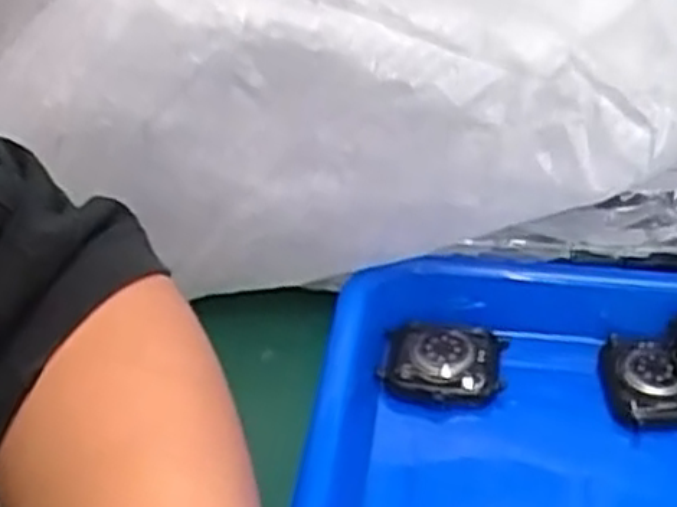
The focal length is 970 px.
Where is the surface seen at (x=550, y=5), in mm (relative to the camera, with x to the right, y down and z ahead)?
(79, -93, 353)

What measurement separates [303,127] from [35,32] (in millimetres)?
104

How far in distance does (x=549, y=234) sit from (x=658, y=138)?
73 millimetres

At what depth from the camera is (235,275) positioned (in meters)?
0.390

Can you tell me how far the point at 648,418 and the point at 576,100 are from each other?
121 millimetres

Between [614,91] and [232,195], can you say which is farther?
[232,195]

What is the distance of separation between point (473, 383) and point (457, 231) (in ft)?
0.190

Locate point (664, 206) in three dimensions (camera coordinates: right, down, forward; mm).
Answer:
(128, -18, 370)

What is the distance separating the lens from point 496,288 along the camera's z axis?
0.401 metres

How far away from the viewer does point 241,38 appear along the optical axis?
352mm

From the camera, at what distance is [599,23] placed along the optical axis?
1.143 ft

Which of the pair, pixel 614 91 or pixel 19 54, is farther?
pixel 19 54

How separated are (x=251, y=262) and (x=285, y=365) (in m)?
0.046

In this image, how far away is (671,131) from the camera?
332mm

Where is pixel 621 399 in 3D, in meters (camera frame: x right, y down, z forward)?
(0.106, 0.055, 0.359)

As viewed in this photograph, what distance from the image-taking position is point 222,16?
354 mm

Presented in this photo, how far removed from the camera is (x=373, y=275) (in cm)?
38.5

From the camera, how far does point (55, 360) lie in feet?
0.905

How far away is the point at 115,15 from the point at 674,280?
240mm

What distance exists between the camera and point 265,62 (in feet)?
1.161
